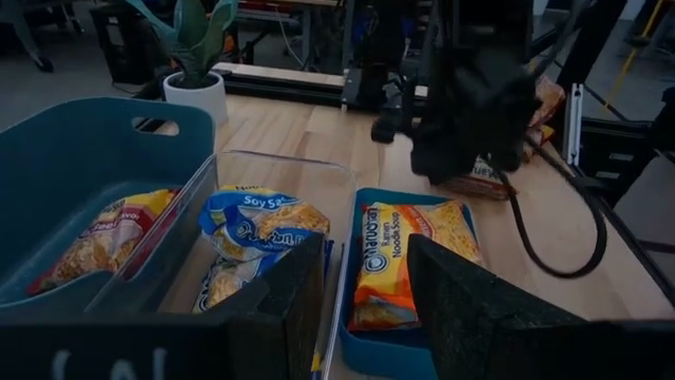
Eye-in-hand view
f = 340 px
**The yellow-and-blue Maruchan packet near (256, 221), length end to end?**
11.5 cm

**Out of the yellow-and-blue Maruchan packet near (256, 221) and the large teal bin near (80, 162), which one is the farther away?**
the large teal bin

